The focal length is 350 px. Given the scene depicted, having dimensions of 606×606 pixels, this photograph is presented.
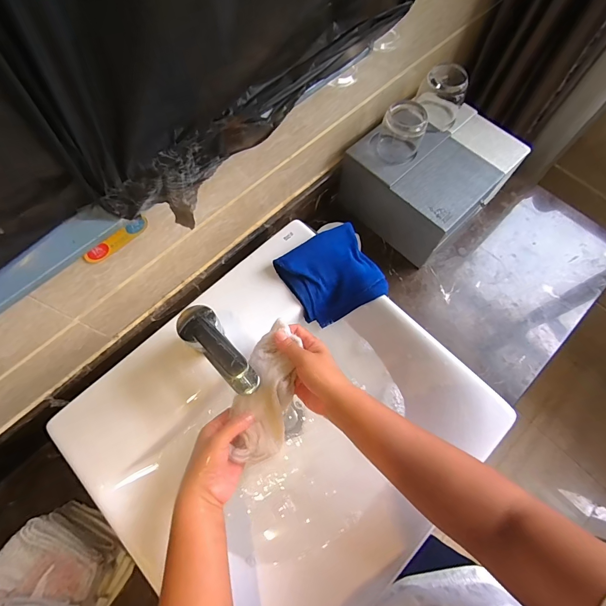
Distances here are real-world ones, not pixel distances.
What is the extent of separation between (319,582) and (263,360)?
271 millimetres

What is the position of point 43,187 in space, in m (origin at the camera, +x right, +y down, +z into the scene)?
(-0.208, -0.093, 0.278)

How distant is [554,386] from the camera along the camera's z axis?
51.81 inches

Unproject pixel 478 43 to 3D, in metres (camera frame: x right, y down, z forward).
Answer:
(0.367, -0.541, 0.722)

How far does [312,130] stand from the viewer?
53.2 centimetres

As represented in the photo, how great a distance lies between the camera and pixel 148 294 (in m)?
0.512

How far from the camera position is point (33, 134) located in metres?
0.246

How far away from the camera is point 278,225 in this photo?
0.621 meters

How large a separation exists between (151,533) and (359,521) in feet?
0.840

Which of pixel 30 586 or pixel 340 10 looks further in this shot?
pixel 30 586

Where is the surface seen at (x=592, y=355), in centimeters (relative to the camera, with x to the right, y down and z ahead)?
(101.5, 18.4, 121.2)

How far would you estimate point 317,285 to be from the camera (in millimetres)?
516

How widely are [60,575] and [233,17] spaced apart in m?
0.614

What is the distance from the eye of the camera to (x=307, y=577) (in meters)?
0.415

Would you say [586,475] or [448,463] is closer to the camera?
[448,463]

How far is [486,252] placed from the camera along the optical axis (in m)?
0.701

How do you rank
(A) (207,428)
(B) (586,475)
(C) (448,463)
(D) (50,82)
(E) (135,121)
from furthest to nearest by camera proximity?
(B) (586,475)
(A) (207,428)
(C) (448,463)
(E) (135,121)
(D) (50,82)

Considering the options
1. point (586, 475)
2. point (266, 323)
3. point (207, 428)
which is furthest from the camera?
point (586, 475)

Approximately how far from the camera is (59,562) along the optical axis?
0.427 m

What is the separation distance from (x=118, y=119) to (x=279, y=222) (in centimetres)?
36.8

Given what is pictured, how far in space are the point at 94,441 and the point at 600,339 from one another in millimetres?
1464

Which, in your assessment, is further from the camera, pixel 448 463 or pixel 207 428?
pixel 207 428

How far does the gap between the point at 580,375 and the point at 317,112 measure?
1.359 m
